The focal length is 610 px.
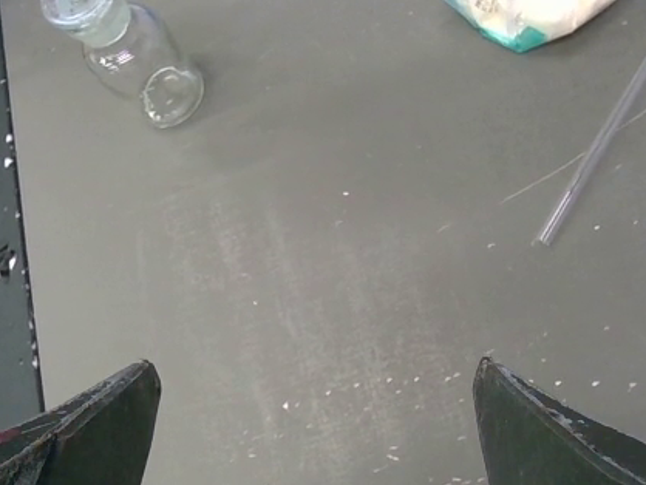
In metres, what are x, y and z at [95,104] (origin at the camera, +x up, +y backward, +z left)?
(0.084, -0.382, 0.140)

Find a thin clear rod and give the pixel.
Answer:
(617, 125)

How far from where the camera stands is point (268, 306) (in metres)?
0.31

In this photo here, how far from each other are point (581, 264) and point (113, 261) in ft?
0.80

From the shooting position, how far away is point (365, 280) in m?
0.30

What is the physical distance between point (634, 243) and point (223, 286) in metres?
0.20

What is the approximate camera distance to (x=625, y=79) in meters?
0.30

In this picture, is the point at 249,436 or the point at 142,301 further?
the point at 142,301

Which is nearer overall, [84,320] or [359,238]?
[359,238]

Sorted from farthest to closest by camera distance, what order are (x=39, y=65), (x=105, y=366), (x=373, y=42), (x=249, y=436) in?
1. (x=39, y=65)
2. (x=373, y=42)
3. (x=105, y=366)
4. (x=249, y=436)

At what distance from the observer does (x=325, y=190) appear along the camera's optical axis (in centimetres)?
32.1

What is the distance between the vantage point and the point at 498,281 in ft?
0.93

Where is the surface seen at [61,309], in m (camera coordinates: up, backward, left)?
(-0.038, -0.340, 0.148)

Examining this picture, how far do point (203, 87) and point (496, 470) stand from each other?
29.2cm

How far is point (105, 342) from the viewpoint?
326 mm

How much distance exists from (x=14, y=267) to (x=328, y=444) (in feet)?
0.71

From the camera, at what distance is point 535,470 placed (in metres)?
0.10

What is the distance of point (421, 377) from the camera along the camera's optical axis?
27.7cm
